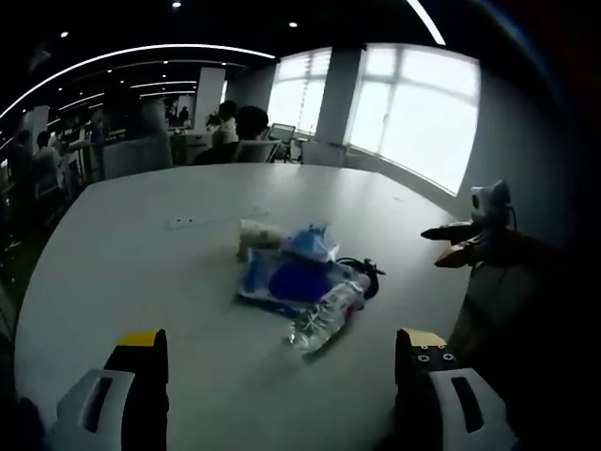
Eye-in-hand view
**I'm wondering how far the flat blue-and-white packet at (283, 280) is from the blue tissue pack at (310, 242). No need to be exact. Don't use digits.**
four inches

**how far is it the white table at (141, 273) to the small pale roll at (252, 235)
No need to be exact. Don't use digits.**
ten inches

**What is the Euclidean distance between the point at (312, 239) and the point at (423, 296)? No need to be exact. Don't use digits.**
twelve inches

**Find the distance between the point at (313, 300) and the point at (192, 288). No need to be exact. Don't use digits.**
nine inches

